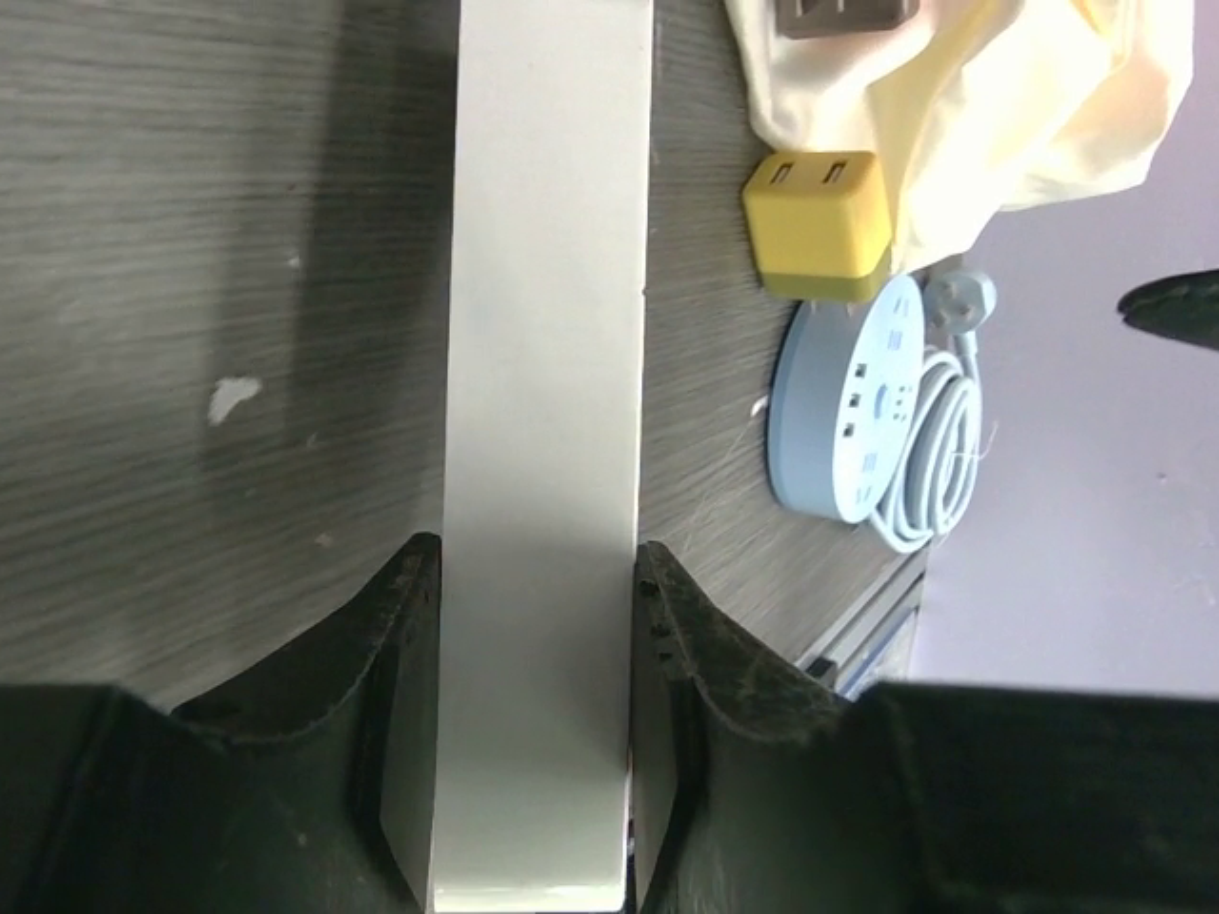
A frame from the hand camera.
**More than 3 centimetres wide: is that true of the yellow plug at (814, 191)?**
Yes.

**Guess how far the yellow plug at (814, 191) is from the lens.**
25.8 centimetres.

